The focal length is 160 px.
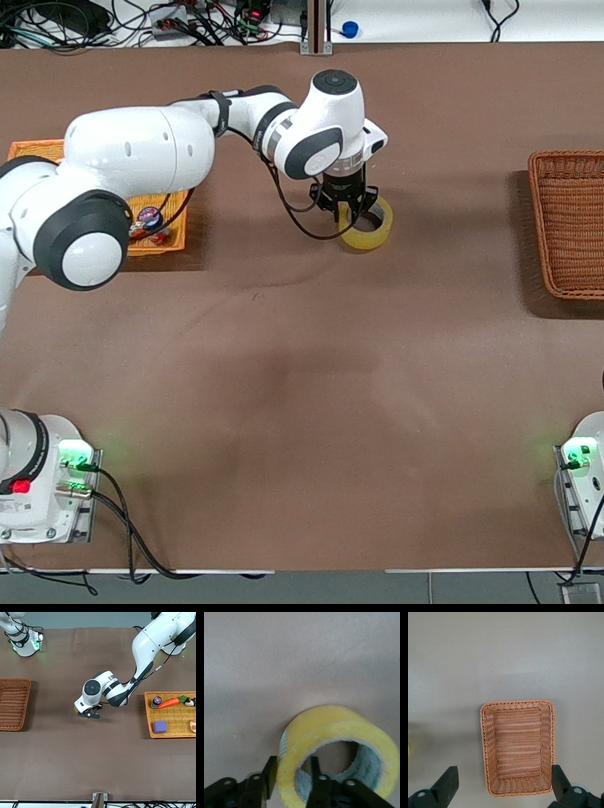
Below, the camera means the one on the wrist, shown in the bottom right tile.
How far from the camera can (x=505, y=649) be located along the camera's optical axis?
0.55 m

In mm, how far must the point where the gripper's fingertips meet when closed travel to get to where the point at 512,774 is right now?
471

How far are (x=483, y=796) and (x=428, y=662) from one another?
0.55 m

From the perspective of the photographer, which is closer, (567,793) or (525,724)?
(567,793)

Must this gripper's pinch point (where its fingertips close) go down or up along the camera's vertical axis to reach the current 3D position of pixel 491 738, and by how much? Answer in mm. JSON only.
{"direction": "down", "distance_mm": 42}

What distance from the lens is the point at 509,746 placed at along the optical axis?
22.93 inches

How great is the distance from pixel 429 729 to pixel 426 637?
0.32 m

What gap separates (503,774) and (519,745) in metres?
0.13

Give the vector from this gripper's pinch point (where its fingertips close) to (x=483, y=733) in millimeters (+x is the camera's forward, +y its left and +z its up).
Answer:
(363, 73, -19)

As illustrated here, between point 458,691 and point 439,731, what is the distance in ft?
0.54

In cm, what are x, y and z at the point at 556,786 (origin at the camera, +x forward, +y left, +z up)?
(13.0, -4.2, -6.4)

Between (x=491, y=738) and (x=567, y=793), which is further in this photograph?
(x=491, y=738)

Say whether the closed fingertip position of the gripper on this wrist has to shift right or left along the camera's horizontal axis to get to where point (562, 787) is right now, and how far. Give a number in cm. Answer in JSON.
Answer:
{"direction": "right", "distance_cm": 4.2}

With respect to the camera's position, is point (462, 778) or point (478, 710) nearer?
point (478, 710)

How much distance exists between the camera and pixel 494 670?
55.9 centimetres

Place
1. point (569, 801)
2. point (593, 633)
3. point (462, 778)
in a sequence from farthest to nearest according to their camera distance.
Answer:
1. point (462, 778)
2. point (593, 633)
3. point (569, 801)

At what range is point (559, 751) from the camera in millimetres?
594

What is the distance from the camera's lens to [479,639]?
54.7 centimetres

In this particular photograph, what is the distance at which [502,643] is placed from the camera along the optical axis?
1.789 ft

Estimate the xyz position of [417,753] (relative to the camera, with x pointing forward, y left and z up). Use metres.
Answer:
(0.612, 0.331, -0.164)

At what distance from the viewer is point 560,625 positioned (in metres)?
0.53

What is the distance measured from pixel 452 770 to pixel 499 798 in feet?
1.88

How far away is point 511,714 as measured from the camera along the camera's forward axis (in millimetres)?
569

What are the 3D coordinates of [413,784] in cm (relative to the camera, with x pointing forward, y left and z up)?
(63.0, 35.9, -28.8)

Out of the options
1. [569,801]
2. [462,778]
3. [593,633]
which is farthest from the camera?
[462,778]

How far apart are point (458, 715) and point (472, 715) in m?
0.05

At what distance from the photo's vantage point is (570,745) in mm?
588
